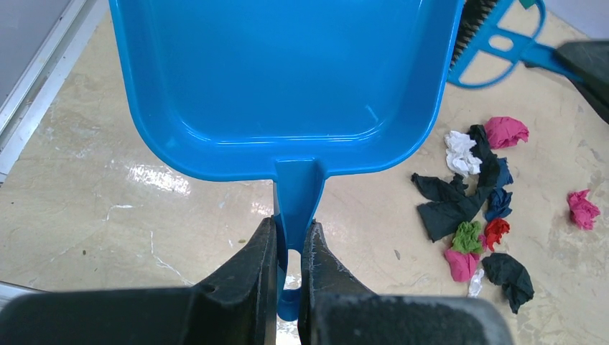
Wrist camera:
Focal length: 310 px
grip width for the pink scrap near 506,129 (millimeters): 61
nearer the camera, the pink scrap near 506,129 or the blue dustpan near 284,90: blue dustpan
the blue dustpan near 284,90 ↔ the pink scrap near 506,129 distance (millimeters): 465
